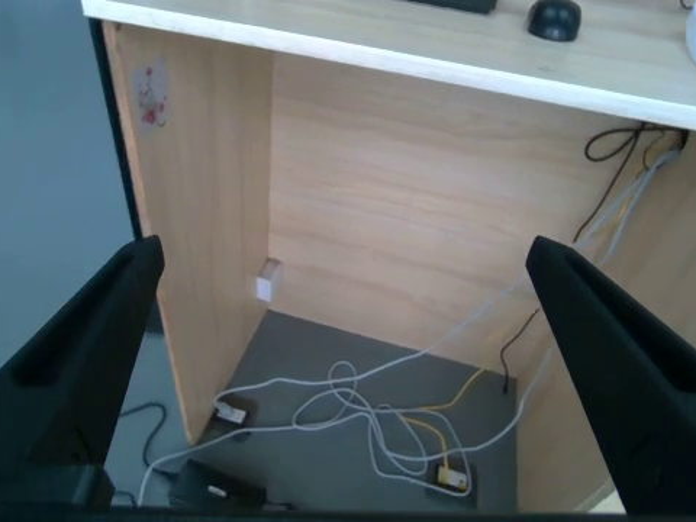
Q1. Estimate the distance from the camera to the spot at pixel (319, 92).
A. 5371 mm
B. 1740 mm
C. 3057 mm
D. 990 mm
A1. D

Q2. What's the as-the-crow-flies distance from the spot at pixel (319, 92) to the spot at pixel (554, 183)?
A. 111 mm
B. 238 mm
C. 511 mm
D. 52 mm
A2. C

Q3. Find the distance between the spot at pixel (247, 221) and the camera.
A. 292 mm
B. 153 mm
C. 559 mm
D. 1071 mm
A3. D

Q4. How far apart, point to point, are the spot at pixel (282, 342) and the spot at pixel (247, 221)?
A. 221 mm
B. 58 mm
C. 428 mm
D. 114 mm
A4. C

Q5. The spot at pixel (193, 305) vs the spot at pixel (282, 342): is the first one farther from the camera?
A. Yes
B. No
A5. B

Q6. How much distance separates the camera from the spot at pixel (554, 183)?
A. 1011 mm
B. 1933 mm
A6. A

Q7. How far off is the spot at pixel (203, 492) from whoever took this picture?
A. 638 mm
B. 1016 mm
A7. B

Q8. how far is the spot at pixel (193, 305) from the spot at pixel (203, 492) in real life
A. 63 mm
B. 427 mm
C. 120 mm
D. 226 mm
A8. B

